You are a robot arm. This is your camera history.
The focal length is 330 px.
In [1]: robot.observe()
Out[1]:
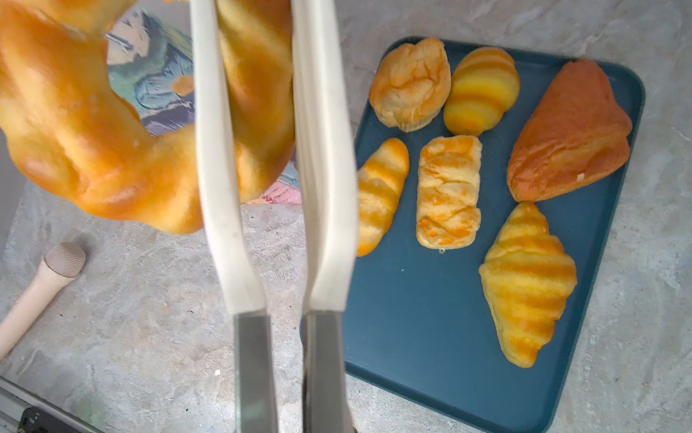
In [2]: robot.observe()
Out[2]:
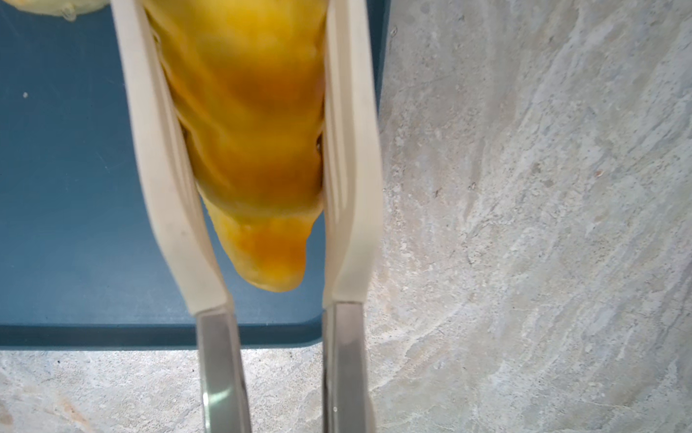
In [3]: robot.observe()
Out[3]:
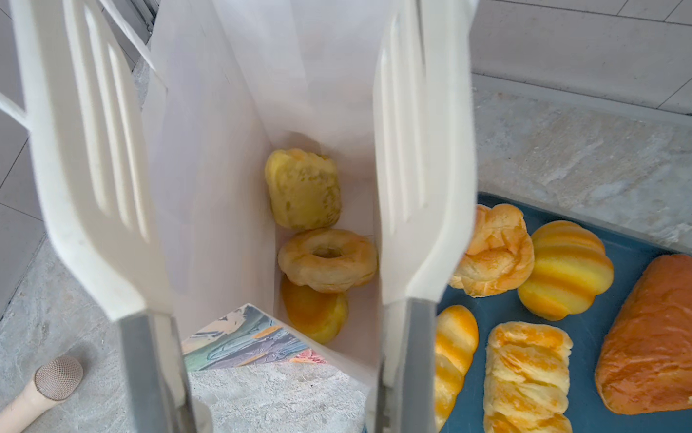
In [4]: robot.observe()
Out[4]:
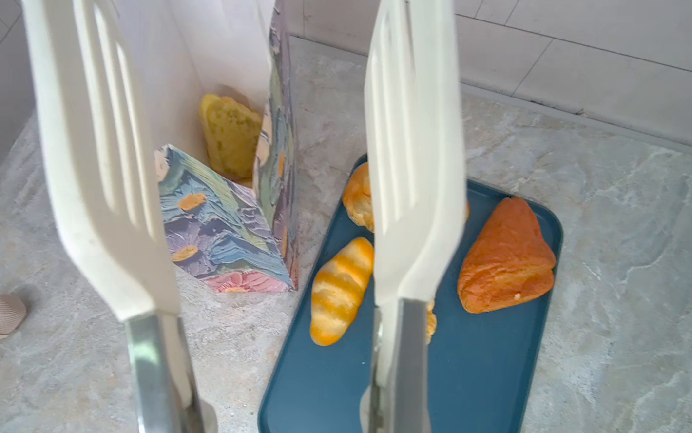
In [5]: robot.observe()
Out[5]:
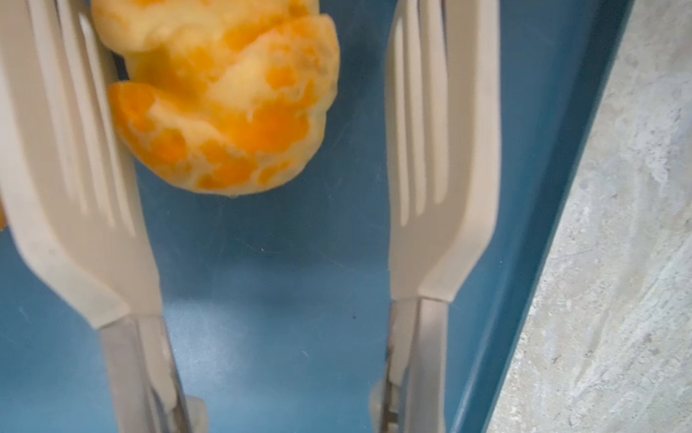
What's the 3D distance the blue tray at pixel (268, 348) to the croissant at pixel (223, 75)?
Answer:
About 0.105 m
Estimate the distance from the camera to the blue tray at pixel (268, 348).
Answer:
About 0.137 m
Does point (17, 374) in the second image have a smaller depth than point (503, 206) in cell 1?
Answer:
Yes
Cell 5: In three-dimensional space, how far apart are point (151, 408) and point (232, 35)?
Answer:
About 0.077 m
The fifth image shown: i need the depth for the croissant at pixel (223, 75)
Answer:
About 0.078 m
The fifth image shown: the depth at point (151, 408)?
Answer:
About 0.053 m
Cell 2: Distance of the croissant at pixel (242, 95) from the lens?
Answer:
About 0.082 m
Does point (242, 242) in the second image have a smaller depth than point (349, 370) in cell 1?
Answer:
Yes
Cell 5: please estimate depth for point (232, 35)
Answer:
About 0.078 m
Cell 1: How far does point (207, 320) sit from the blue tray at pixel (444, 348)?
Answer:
About 0.291 m
